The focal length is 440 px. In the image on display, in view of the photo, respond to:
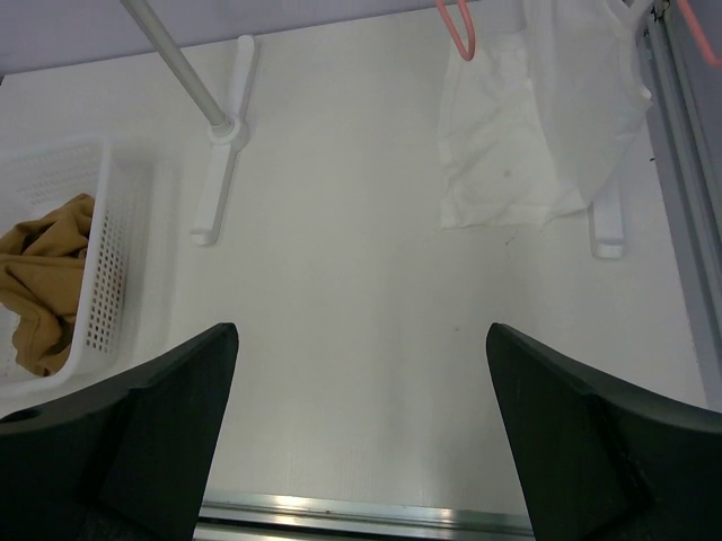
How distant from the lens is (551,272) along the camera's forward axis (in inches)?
19.98

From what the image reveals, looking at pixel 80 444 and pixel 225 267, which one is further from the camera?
pixel 225 267

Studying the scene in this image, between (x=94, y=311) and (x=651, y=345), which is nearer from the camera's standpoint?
(x=651, y=345)

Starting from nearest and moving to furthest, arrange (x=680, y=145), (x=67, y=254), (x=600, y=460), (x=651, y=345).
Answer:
(x=600, y=460) → (x=651, y=345) → (x=680, y=145) → (x=67, y=254)

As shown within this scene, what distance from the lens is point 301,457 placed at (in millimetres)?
492

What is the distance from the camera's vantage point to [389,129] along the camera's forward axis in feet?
2.043

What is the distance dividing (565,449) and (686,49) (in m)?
0.714

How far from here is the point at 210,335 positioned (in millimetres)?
130

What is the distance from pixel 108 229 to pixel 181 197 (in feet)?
0.384

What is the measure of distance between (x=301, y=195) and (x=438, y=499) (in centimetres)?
41.2

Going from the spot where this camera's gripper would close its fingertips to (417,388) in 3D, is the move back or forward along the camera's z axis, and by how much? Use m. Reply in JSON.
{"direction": "forward", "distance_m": 0.343}

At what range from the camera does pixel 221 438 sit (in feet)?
1.697

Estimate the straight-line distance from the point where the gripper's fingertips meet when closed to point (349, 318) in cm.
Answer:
39.0

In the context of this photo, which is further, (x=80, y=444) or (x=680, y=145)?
(x=680, y=145)

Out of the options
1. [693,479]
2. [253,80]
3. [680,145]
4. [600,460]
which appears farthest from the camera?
[253,80]

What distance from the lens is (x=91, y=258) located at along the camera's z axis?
525 millimetres

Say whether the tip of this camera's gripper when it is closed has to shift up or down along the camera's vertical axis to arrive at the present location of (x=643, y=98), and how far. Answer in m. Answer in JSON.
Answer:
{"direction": "up", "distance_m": 0.162}

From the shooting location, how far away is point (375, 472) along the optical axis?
0.471 m

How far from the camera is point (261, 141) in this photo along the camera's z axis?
66.2 cm

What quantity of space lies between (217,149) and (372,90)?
9.67 inches

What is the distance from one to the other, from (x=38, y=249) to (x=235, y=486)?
0.395 metres

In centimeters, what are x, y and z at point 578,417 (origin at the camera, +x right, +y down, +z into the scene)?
(4.2, 2.8, 8.7)

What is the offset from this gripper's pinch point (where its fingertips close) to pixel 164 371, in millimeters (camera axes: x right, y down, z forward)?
(-44, 2, -50)

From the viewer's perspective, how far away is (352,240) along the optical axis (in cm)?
57.3

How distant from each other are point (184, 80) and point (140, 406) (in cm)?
57.0

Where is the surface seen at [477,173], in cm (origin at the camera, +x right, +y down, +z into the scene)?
(14.4, -13.2, 56.7)

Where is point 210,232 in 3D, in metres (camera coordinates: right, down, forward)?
(-0.212, -0.058, 0.602)
